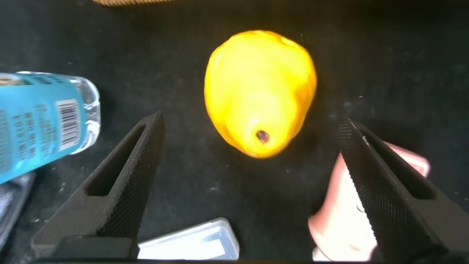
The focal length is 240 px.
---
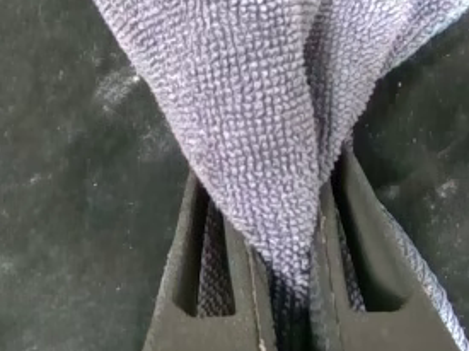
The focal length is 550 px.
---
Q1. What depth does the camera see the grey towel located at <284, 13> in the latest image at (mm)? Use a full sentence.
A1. The grey towel located at <284, 13> in the latest image is at a depth of 74 mm.

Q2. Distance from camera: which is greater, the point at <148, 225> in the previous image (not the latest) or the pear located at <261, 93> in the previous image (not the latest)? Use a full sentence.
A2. Between the point at <148, 225> in the previous image (not the latest) and the pear located at <261, 93> in the previous image (not the latest), the greater distance from the camera belongs to the point at <148, 225> in the previous image (not the latest).

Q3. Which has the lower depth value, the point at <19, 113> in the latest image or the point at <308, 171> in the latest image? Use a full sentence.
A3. Comparing the point at <19, 113> in the latest image and the point at <308, 171> in the latest image, the smaller distance from the camera belongs to the point at <308, 171> in the latest image.

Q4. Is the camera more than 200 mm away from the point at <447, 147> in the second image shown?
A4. no

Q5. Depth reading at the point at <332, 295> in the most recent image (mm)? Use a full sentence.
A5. The range from the camera to the point at <332, 295> in the most recent image is 75 mm.

